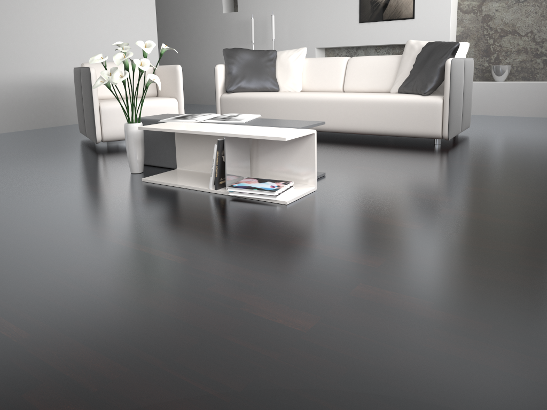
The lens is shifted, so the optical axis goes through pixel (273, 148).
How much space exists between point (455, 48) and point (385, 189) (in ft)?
5.50

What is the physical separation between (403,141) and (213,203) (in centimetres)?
212

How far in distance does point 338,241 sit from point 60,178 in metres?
1.87

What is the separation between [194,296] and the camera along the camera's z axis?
133 centimetres

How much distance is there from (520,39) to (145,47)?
4597mm

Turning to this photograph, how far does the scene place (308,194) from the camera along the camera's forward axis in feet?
7.68

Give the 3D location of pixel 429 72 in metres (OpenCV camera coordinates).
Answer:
(1.21, -0.59, 3.65)

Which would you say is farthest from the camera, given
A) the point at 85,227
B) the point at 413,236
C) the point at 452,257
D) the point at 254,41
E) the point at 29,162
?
the point at 254,41

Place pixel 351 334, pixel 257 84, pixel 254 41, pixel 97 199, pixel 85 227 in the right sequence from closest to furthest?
pixel 351 334 < pixel 85 227 < pixel 97 199 < pixel 257 84 < pixel 254 41

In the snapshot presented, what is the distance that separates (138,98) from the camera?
4089 mm

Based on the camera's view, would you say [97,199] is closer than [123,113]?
Yes

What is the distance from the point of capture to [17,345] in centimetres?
111

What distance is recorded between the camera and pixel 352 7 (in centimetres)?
630

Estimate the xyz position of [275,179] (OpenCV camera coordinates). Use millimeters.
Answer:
(13, 164, 2526)

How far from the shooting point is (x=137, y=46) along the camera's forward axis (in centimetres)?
626

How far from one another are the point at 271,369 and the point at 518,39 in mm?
5594

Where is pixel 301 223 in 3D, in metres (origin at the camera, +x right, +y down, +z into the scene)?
(0.11, 0.30, 1.92)

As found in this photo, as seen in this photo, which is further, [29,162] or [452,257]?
[29,162]

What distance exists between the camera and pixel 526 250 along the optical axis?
1.59m

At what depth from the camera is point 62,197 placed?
238 cm

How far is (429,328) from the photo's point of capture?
114 centimetres

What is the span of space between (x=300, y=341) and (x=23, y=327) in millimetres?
699

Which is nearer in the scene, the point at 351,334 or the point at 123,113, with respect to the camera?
the point at 351,334
